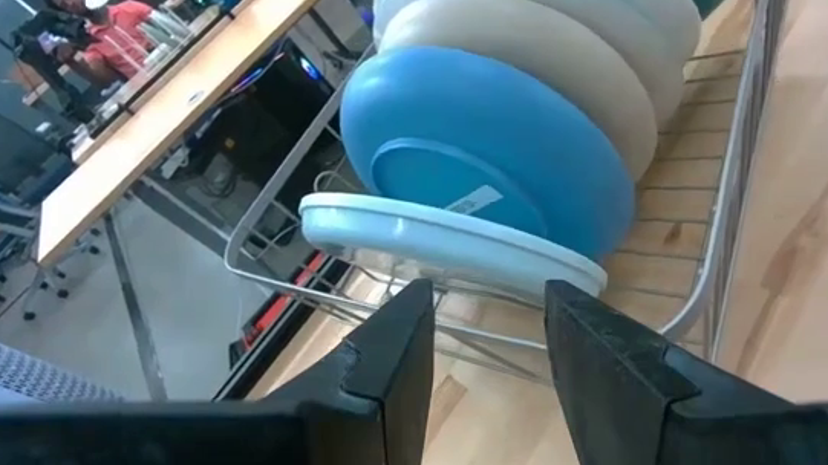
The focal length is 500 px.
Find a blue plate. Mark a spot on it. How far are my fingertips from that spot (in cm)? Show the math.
Where the fingertips would meet: at (491, 299), depth ≈ 11.0 cm
Blue plate: at (469, 141), depth ≈ 24.7 cm
Ahead = object depth - fingertip depth = 24.7 - 11.0 = 13.7 cm
Right of the fingertips ≈ 0.2 cm
Down from the fingertips ≈ -5.5 cm
Distance = √(ahead² + right² + down²) = √(13.7² + 0.2² + (-5.5)²) = 14.8 cm
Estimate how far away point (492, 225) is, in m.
0.198
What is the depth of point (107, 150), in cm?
189.9
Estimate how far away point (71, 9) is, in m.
2.685
